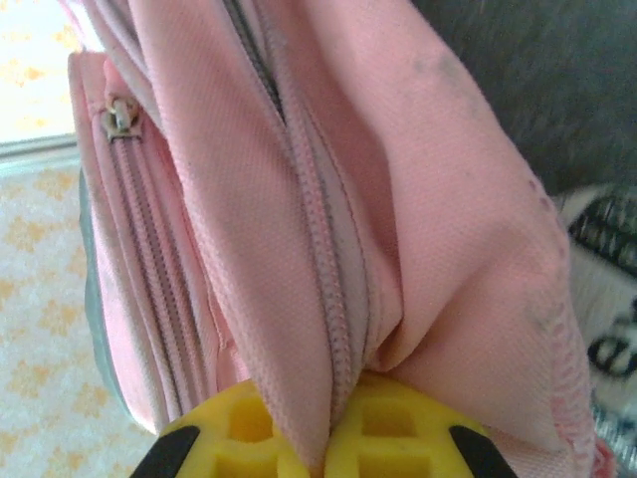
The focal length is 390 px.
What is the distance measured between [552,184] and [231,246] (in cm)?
11.0

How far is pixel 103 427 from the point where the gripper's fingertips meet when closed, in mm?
690

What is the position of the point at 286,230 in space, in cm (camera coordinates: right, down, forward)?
(-0.6, -0.1, 6.5)

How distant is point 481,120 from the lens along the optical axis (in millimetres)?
64

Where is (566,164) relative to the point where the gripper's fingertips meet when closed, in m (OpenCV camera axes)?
(0.075, -0.057, 0.026)

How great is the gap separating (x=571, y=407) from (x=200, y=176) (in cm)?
7.8

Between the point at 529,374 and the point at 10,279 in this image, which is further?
the point at 10,279

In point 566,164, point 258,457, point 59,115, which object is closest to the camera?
point 258,457

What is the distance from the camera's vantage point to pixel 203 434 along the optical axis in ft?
0.200

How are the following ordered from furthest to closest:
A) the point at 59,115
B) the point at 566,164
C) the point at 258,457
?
1. the point at 59,115
2. the point at 566,164
3. the point at 258,457

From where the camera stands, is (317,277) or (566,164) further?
(566,164)

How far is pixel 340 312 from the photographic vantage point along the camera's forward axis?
0.065 m

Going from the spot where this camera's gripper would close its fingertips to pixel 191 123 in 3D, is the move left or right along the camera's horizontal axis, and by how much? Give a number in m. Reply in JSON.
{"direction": "left", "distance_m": 0.022}

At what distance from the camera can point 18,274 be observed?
1.950ft

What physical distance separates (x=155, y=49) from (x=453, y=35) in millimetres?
109

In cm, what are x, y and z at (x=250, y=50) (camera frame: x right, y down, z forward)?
(-1.3, -3.3, 6.9)

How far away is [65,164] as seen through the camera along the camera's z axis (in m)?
0.647

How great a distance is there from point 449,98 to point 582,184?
0.262ft

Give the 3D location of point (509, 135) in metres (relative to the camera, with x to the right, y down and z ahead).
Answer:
(0.063, -0.034, 0.130)

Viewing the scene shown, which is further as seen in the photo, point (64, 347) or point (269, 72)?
point (64, 347)

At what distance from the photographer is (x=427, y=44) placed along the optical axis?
2.54 inches

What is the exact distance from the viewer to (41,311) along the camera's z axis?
0.602 meters

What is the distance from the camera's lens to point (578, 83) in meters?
0.111

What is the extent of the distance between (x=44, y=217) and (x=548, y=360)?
0.744 metres

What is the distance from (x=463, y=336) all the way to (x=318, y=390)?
29 mm

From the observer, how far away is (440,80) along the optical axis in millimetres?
64

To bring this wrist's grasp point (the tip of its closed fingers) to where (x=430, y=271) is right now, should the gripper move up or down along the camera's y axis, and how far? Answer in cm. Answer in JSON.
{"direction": "up", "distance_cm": 2.9}
